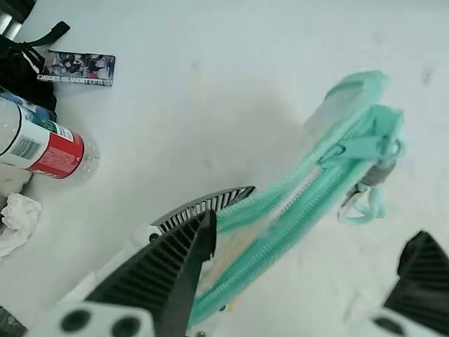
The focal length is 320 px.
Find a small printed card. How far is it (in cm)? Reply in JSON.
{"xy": [78, 67], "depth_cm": 44.5}
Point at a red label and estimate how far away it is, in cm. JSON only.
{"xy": [60, 155], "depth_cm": 35.8}
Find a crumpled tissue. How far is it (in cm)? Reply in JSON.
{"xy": [17, 215], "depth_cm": 40.8}
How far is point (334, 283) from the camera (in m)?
0.306
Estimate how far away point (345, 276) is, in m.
0.305
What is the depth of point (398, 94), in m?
0.333
